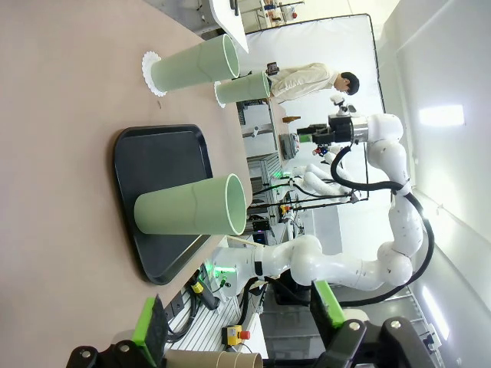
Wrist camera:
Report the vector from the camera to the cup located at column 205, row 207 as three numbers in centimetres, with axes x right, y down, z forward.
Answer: (-4.5, 2.2, 35.3)
